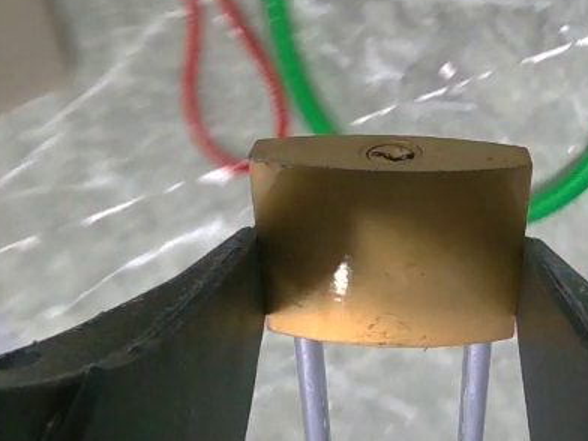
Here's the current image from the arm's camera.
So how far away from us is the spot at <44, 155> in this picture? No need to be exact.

48 cm.

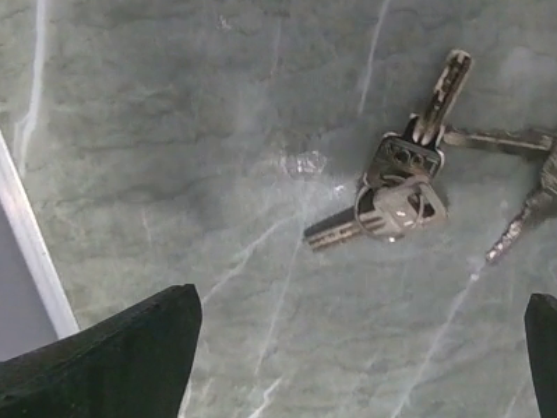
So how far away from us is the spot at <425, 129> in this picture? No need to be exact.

15 cm.

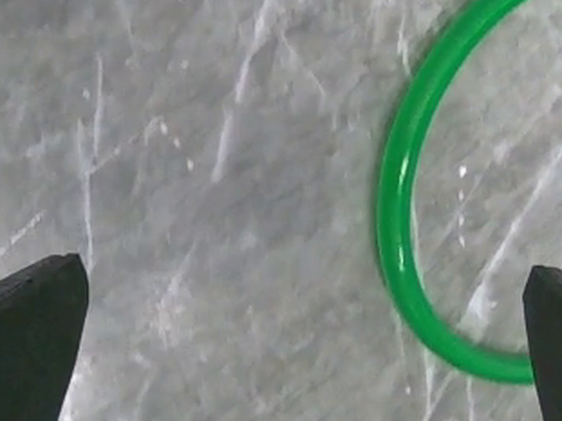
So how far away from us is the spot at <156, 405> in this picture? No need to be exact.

29 cm.

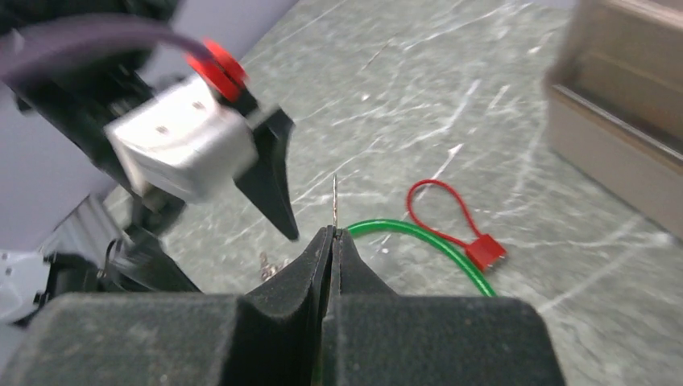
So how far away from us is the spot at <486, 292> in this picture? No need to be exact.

37 cm.

